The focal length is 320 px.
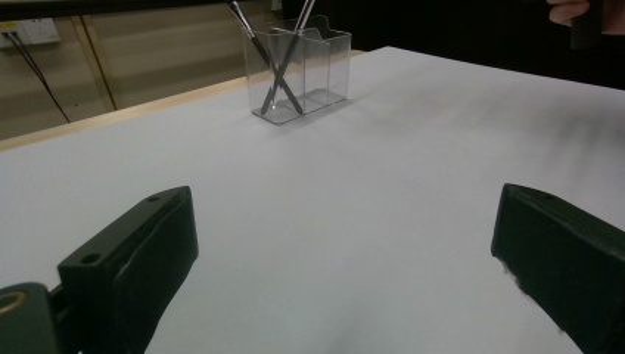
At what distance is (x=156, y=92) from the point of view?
4.689ft

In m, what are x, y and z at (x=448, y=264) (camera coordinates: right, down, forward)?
(0.088, 0.057, 0.207)

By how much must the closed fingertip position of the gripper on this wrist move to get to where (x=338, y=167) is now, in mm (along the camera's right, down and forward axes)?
(14, -17, 189)

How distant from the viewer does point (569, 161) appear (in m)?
0.311

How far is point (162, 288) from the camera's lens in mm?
75

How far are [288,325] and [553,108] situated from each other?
0.447 m

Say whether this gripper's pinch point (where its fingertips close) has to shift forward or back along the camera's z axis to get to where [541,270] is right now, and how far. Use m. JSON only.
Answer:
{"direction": "back", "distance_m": 0.048}

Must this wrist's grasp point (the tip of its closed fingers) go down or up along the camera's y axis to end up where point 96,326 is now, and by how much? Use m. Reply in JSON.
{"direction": "down", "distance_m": 0.020}

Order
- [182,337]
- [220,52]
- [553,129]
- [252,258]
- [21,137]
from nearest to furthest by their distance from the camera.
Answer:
[182,337] < [252,258] < [553,129] < [21,137] < [220,52]

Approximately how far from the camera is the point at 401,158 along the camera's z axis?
31.6cm

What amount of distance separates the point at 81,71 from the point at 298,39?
49.17 inches

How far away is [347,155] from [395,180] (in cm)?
5.8

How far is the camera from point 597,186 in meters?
0.276

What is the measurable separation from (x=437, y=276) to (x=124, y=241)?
0.184 metres

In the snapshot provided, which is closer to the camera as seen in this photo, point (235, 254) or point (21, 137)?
point (235, 254)

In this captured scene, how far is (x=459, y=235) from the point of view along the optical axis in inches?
9.00

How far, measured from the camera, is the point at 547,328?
0.560 feet

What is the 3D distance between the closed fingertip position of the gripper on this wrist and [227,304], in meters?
0.112

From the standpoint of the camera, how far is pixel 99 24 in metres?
1.189

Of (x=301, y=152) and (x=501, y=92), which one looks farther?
(x=501, y=92)

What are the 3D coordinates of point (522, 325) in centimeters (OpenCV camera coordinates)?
(11.4, 8.0, 17.2)

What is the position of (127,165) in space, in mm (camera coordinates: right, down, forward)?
(-177, -11, 303)

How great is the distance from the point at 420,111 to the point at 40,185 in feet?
1.345

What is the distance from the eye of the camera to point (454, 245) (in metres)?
0.221

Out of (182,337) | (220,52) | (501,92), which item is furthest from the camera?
(220,52)

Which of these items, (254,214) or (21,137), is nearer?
(254,214)

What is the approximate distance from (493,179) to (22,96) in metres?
1.457
